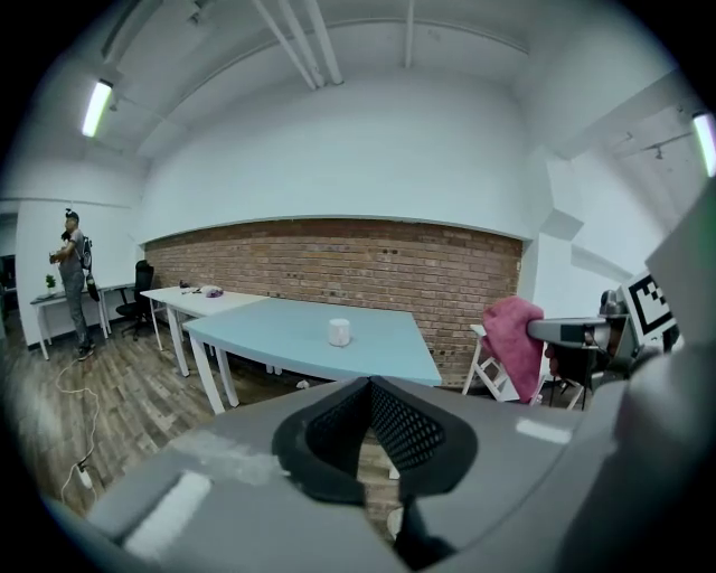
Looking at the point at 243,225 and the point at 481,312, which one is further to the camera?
the point at 243,225

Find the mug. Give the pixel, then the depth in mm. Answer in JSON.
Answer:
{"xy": [338, 331], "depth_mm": 625}

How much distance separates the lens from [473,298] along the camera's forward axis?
1141 mm

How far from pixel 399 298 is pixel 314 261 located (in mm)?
713

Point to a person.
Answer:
(73, 268)

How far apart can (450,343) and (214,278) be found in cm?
237.4

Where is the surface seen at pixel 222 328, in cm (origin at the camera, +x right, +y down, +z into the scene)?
(-67.2, 17.6, 67.0)

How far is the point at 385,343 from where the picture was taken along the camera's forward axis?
2.294 ft

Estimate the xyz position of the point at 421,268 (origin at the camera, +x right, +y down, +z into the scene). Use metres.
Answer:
(0.430, -0.173, 1.176)

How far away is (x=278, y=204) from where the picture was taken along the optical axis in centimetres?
113.7

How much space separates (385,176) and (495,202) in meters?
0.79

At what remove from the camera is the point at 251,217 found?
3.897ft

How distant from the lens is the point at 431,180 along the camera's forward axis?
96.0 cm

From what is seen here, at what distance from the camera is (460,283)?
1.15m

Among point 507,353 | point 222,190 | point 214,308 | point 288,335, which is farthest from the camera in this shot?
point 222,190

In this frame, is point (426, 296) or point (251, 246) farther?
point (251, 246)

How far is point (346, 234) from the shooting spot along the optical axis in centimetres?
122.2

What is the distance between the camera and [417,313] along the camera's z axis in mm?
1224

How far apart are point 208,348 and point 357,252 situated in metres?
2.02
